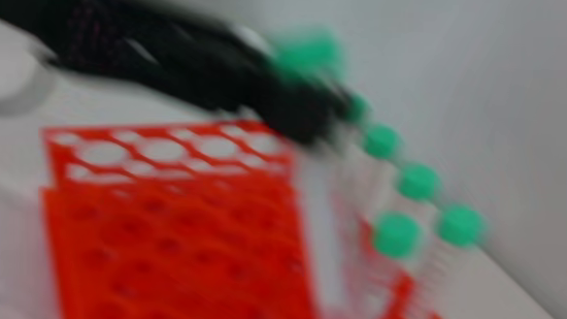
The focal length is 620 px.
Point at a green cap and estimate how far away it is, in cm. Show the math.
Location: (461, 226)
Opposite edges: (440, 214), (483, 237)
Apparent span = √((483 − 440)² + (237 − 214)²) = 49 px
Actual span ≈ 2.2 cm
Distance = focal length × actual span ÷ apparent span = 620 × 2.2 ÷ 49 = 27.8 cm
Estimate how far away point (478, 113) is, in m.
0.476
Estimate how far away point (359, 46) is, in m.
0.589
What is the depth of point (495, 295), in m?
0.440
